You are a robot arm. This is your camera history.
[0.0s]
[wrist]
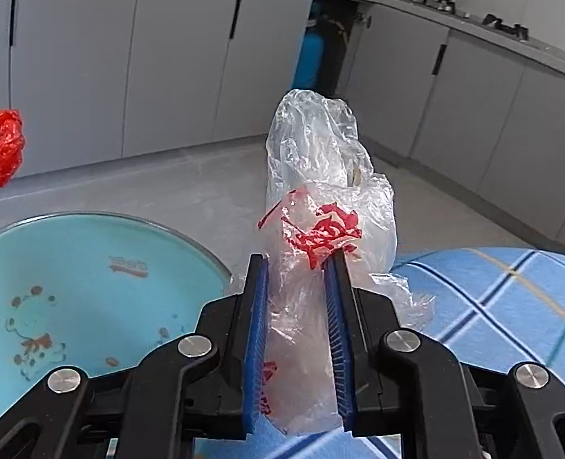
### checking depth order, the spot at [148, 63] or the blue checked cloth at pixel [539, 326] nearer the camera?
blue checked cloth at pixel [539, 326]

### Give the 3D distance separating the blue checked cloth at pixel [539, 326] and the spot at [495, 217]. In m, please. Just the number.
1.63

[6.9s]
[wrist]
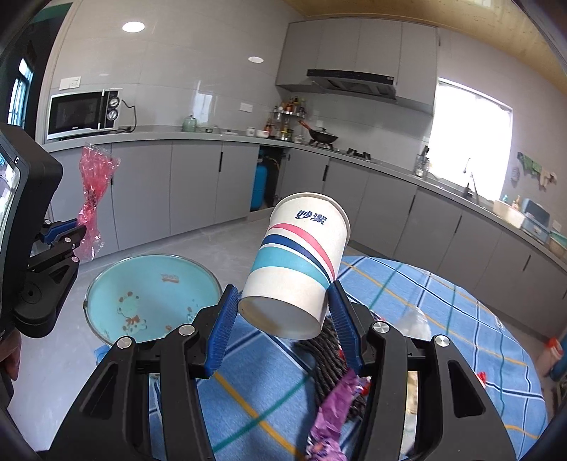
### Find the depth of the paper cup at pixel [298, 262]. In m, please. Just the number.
0.12

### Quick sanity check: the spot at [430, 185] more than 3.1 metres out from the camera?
No.

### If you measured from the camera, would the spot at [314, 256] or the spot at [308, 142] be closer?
spot at [314, 256]

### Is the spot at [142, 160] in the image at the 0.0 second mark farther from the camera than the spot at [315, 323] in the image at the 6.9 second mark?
Yes.

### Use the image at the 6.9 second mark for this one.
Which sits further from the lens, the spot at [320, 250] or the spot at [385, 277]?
spot at [385, 277]

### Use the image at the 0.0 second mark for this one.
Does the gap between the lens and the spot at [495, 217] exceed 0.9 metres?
Yes.

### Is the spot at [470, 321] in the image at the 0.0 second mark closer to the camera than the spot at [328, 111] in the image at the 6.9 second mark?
Yes.

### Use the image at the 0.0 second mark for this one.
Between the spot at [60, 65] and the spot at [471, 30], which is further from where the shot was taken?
spot at [471, 30]

